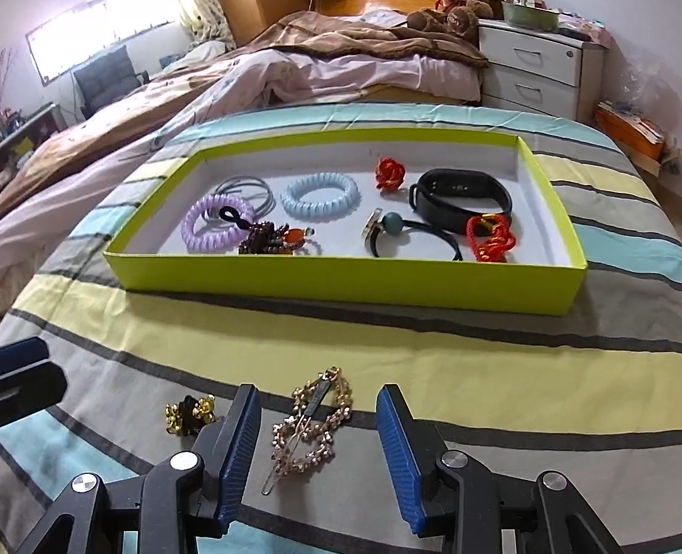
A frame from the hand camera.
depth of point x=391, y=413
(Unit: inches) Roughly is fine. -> 4
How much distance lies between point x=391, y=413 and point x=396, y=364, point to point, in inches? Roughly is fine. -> 2
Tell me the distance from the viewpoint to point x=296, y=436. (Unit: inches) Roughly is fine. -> 5
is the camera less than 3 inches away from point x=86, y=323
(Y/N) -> N
